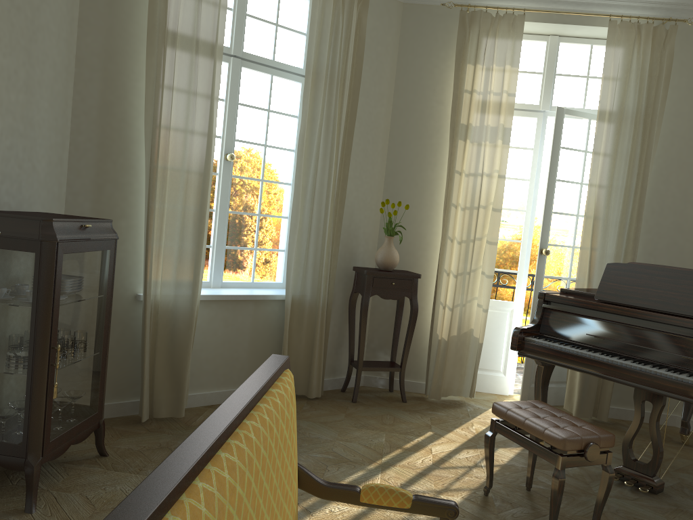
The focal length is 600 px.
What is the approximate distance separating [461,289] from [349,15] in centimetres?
247

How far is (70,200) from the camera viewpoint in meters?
3.81

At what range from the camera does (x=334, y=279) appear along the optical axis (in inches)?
197

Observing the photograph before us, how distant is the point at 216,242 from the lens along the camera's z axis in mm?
4800

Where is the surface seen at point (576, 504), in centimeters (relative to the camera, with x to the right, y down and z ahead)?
(135, 143, 353)

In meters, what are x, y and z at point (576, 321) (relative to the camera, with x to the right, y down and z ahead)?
(1.53, 0.41, 4.01)

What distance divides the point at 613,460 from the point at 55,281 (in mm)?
3850

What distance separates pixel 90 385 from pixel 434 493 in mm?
2029

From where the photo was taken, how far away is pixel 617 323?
149 inches

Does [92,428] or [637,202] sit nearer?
[92,428]

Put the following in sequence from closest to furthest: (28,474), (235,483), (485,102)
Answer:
(235,483), (28,474), (485,102)

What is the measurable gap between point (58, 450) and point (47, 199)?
1487mm

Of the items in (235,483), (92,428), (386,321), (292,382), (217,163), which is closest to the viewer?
(235,483)

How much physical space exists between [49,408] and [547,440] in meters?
2.47

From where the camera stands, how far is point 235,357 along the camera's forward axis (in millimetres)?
4711

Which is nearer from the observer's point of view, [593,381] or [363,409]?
[363,409]

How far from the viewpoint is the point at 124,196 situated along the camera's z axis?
4.02 m

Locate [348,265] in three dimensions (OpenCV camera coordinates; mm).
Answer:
(21, 51, 5324)

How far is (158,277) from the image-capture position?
411 centimetres

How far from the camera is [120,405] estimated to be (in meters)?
4.16

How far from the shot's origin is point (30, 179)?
3433 millimetres

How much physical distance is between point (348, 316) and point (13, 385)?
301 centimetres

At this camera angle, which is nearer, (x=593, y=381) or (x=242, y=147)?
(x=242, y=147)
